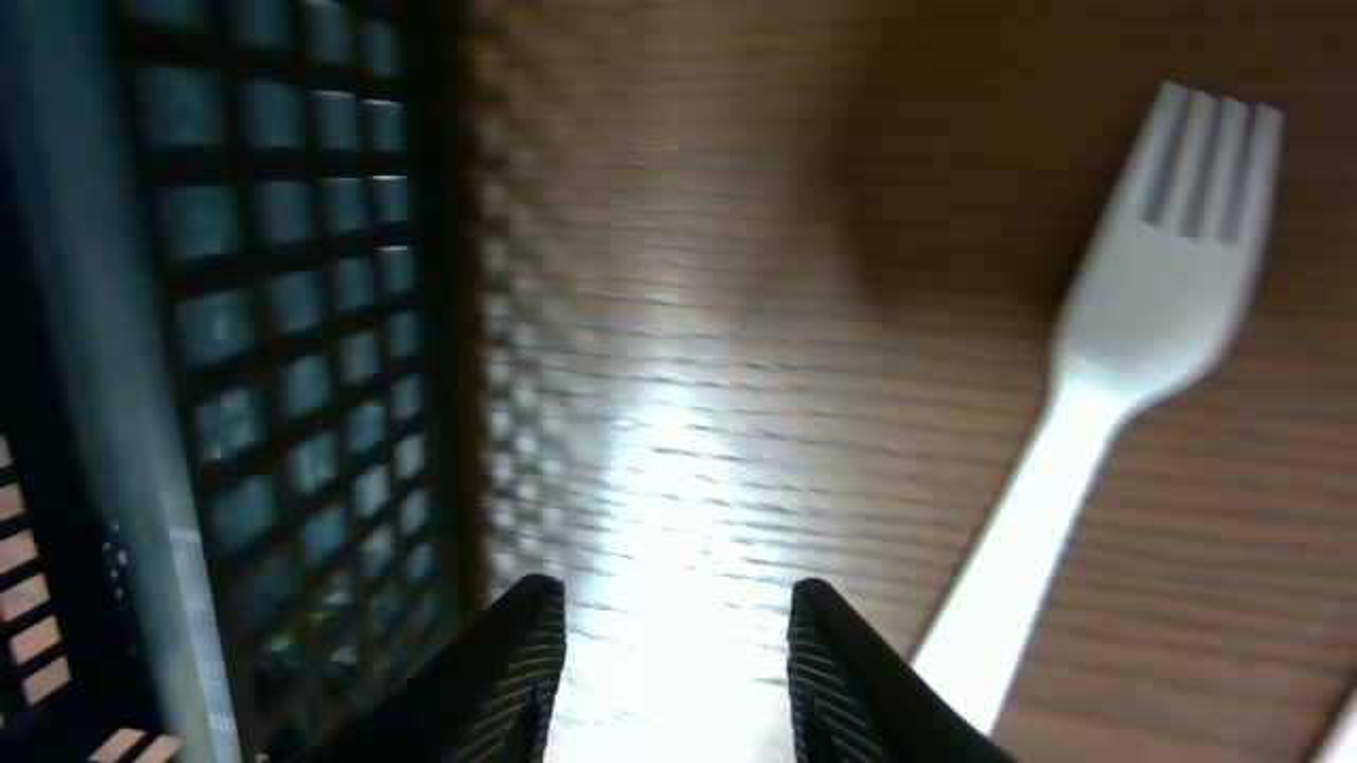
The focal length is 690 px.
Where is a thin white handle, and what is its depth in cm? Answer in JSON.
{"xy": [967, 658], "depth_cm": 15.2}
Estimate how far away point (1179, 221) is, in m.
0.119
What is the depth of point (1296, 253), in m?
0.120
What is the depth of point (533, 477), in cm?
15.9
